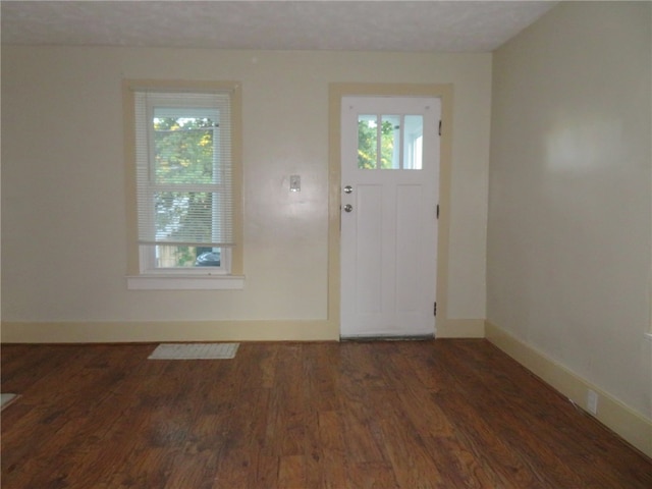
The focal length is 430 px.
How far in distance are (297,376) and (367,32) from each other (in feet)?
7.91

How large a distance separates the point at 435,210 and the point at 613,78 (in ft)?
5.33

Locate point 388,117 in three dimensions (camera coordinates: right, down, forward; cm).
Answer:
(51, -104, 353)

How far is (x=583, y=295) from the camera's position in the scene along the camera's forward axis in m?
2.38

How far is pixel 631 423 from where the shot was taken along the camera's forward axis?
6.69 ft

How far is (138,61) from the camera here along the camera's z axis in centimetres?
338

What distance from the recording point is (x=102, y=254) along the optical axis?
3.46m

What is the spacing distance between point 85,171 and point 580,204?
3.49 metres

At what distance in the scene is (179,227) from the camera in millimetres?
3494

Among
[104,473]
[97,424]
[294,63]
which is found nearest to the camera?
[104,473]

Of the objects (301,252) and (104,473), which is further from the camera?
(301,252)

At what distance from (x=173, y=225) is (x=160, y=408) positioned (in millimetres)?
1557

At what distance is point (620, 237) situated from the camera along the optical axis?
6.86 ft

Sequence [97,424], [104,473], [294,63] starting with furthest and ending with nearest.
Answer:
[294,63], [97,424], [104,473]

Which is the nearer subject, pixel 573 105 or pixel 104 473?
pixel 104 473

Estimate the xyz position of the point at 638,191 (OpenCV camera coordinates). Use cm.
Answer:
(143, -25, 198)

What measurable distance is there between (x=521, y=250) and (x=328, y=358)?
5.22 feet

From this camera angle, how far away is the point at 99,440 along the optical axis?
2.07 meters

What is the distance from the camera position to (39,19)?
9.32 ft

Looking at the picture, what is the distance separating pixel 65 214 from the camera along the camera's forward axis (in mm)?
3424

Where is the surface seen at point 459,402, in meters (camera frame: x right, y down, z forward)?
(0.77, 0.91, 2.48)

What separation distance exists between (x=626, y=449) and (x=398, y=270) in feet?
6.34

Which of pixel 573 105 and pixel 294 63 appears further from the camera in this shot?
pixel 294 63
